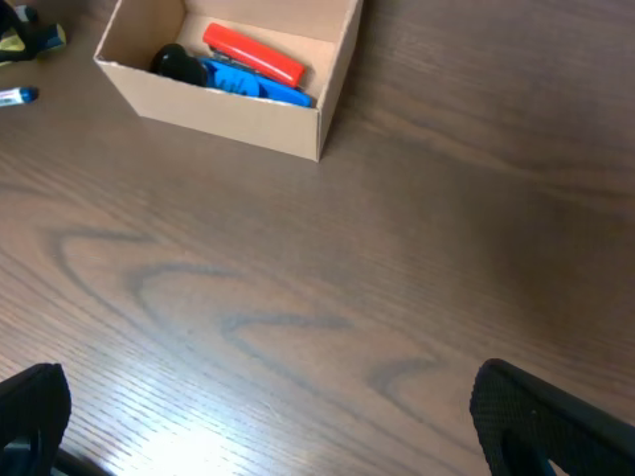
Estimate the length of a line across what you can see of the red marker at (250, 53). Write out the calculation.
Real size ≈ 10.3 cm
Opposite edges: (205, 31), (301, 78)
Size in pixels = √((301 - 205)² + (78 - 31)²) = 107 px
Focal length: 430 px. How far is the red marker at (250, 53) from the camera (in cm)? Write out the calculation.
Distance from the camera = focal length · real size / size in pixels = 430 · 10.3 / 107 = 41.4 cm
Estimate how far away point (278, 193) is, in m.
0.408
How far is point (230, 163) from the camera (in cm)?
42.0
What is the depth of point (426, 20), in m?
0.435
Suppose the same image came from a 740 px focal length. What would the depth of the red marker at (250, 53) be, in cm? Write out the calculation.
Distance from the camera = focal length · real size / size in pixels = 740 · 10.3 / 107 = 71.2 cm
